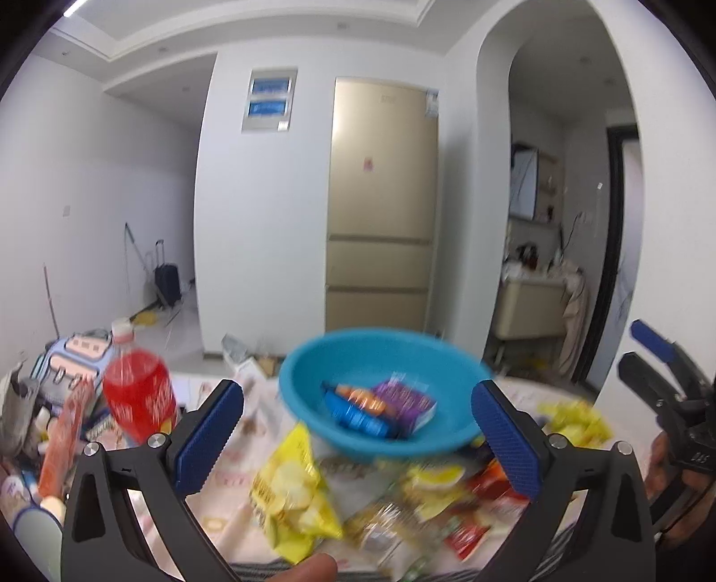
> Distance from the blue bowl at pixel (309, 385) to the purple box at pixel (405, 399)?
Estimated: 6.6 in.
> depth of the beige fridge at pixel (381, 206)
About 47.8 in.
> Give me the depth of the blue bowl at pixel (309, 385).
The blue bowl at pixel (309, 385) sits about 17.8 in away.
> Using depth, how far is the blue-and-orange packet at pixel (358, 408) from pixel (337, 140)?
Around 45.4 in.
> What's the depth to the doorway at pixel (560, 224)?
I'd estimate 72.1 in.
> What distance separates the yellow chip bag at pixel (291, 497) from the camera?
7.8 in, roughly.
